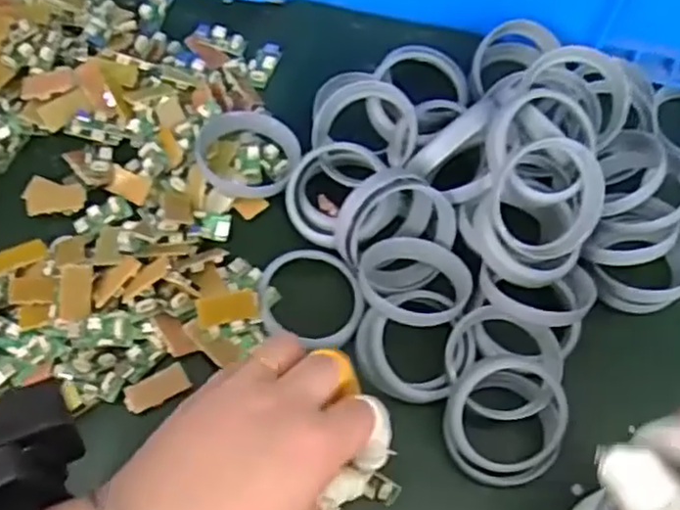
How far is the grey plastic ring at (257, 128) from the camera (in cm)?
40.1
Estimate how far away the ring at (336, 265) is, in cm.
37.8
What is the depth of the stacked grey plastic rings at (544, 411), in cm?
34.9
